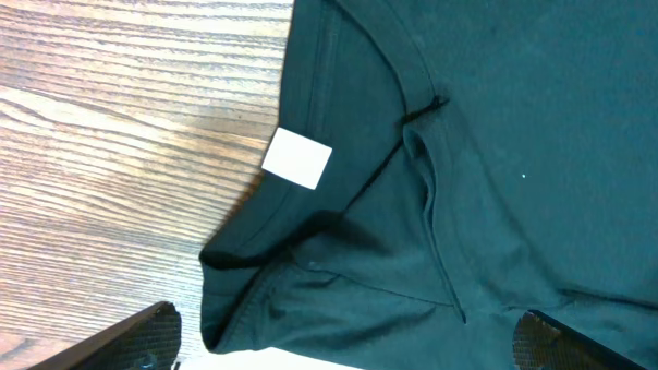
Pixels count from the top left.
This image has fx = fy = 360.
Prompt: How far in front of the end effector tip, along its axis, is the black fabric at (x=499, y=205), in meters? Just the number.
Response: 0.141

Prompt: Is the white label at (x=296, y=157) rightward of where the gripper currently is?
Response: No.

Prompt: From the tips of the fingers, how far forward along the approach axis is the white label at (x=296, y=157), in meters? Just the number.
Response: 0.134

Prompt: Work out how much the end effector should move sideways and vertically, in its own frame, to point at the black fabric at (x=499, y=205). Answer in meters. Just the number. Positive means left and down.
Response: (-0.101, 0.038)

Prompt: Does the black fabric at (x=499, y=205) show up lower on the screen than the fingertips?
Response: No.

